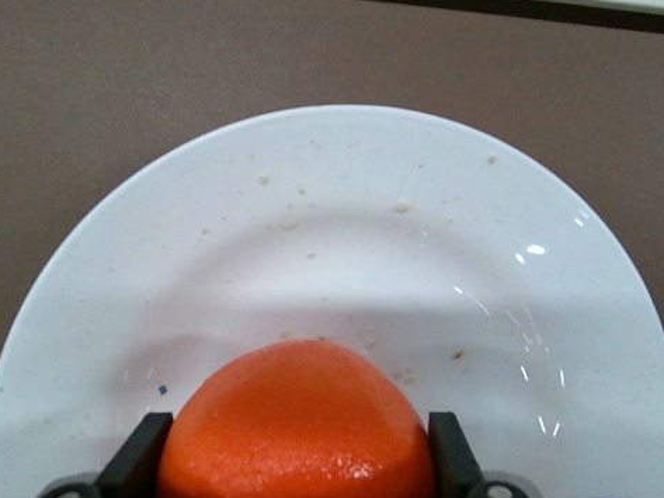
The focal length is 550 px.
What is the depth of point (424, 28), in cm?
20.4
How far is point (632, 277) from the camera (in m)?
0.179
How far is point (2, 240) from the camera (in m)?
0.193
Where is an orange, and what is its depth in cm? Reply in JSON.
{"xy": [296, 453], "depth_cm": 12.4}
